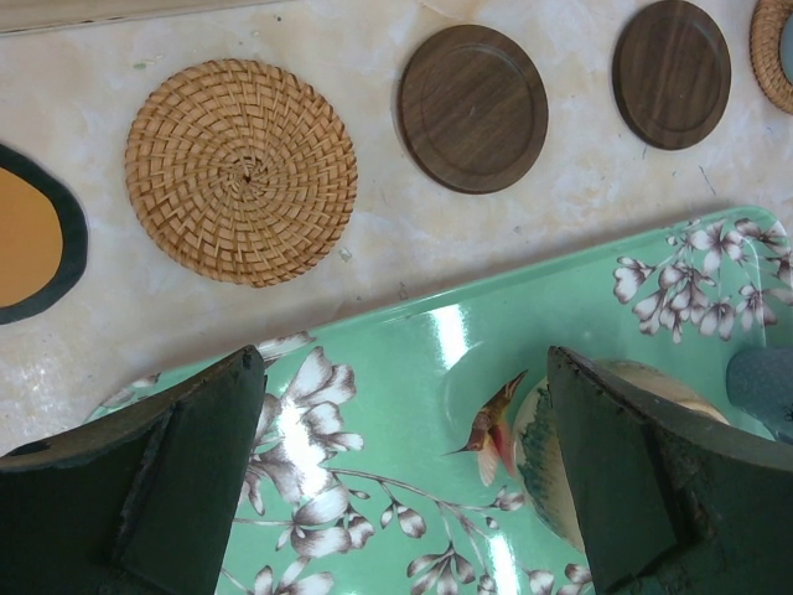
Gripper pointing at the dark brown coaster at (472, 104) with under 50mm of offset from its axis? Yes
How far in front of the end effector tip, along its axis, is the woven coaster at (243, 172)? 114mm
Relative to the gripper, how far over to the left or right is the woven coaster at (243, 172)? 79mm left
